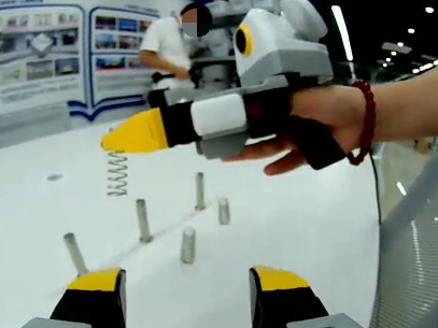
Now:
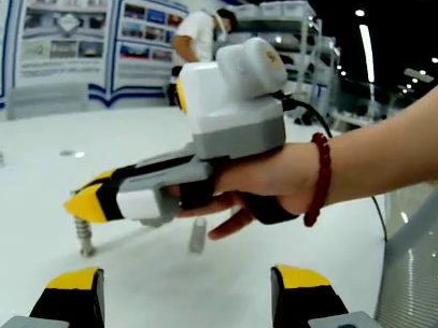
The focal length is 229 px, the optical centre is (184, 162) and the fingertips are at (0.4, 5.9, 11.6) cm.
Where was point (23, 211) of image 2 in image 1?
[19, 242]
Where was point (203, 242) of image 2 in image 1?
[193, 251]
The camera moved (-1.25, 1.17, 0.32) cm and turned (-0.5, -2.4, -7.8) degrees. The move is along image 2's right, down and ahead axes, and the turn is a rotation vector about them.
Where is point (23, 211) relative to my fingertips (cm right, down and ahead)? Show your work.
In image 1: (19, 242)
Lens distortion: too large to triangulate
Depth ≈ 25.5 cm
Right of the camera ≈ -22.3 cm
Down from the camera ≈ 6.8 cm
From the fingertips = (right, down, depth) − fingertips = (-22.3, 6.8, 25.5) − (0.4, 5.9, 11.6) = (-22.7, 0.9, 13.9) cm
Is that point where the fingertips would close? no
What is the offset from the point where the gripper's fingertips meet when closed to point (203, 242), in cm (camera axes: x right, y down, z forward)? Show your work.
In image 1: (193, 251)
Lens distortion: small
Without the rotation = (193, 251) rotated by (0.5, 2.4, 7.8) degrees = (191, 250)
Parallax in x = 191 − 203 = -12 px
Pixels from centre = 191 − 184 = 7 px
Depth = (focal length × move right − pixels from centre × move ahead) ÷ parallax = (229 × (-1.25) − 7 × 0.32) ÷ (-12) = (-286.25 − 2.24) ÷ (-12) = -288.49 ÷ (-12) = 24.0 cm
Right of the camera ≈ 2.1 cm
Down from the camera ≈ 8.8 cm
From the fingertips = (right, down, depth) − fingertips = (2.1, 8.8, 24.0) − (0.4, 5.9, 11.6) = (1.7, 2.9, 12.4) cm
Is that point where the fingertips would close? no
